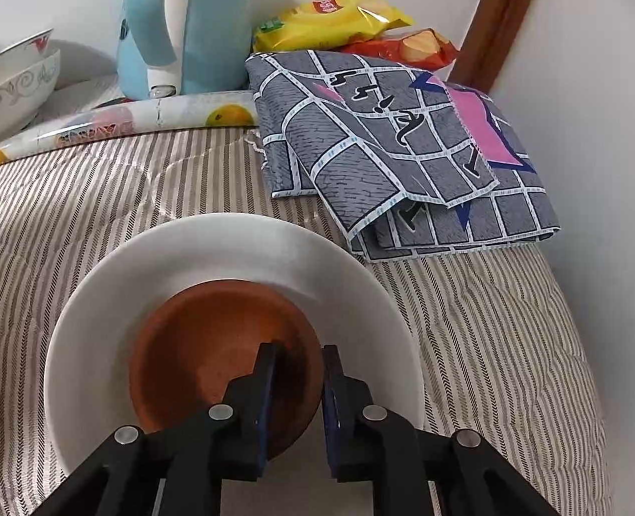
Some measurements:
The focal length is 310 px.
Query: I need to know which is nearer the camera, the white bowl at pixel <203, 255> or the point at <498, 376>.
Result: It's the white bowl at pixel <203, 255>.
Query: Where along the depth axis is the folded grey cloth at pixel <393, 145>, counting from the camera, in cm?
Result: Somewhere near 20.5 centimetres.
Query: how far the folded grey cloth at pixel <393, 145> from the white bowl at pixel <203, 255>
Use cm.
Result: That's roughly 15.7 centimetres.
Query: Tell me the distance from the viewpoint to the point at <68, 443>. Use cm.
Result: 5.6 centimetres, roughly.
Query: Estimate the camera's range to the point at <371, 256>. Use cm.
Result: Maybe 18.9 centimetres.
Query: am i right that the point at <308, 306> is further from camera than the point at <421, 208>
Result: No.
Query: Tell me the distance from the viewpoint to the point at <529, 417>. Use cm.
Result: Estimated at 15.1 centimetres.
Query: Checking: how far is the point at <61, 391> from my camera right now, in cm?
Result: Its depth is about 6.3 centimetres.
